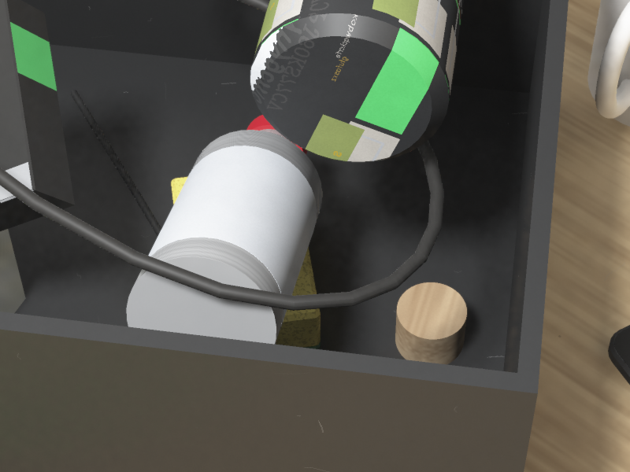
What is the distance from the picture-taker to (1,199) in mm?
656

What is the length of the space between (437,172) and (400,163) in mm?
149

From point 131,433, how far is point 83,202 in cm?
23.1

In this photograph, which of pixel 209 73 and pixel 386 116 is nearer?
pixel 386 116

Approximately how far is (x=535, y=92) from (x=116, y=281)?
21.7cm

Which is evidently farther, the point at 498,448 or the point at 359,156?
the point at 359,156

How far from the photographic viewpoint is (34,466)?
626 millimetres

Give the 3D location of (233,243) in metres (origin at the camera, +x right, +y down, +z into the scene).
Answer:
(-0.031, 0.003, 0.625)

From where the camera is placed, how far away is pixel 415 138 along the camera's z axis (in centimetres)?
64.2

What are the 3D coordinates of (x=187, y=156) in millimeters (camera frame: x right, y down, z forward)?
(-64, -40, 821)

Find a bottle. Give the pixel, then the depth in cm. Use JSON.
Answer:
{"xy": [233, 237], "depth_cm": 62.8}

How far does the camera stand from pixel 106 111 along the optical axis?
33.11 inches

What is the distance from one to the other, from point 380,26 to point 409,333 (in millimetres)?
171

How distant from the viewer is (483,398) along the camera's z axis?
542 millimetres

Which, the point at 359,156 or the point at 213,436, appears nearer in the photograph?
the point at 213,436

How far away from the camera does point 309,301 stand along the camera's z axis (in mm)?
612

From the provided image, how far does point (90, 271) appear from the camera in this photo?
0.78m

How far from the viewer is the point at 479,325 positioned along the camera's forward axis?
75.6 cm
